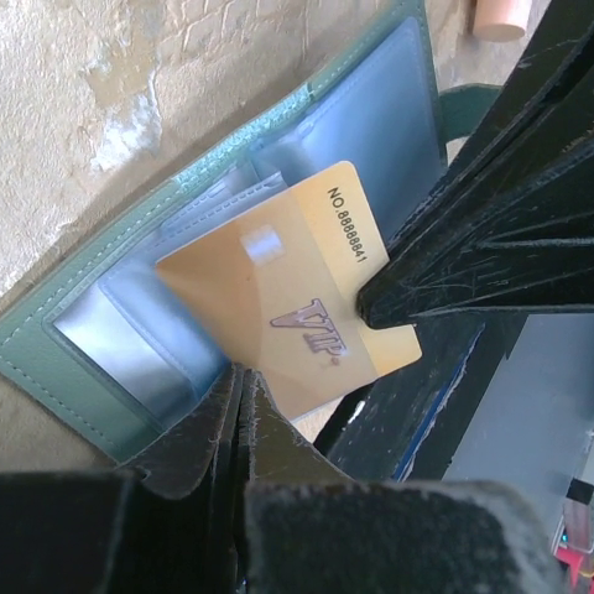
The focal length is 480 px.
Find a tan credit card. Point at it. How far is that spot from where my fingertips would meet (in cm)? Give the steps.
Where the fingertips would meet: at (242, 380), depth ≈ 14.8 cm
Tan credit card: at (274, 281), depth ≈ 13.6 cm
Forward = object depth − fingertip depth = 13.6 − 14.8 = -1.2 cm
Right of the fingertips ≈ 1.0 cm
Down from the fingertips ≈ -3.0 cm
Total distance = √(forward² + right² + down²) = √((-1.2)² + 1.0² + (-3.0)²) = 3.4 cm
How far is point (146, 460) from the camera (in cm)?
7.9
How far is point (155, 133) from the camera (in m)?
0.126
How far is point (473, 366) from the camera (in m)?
0.306
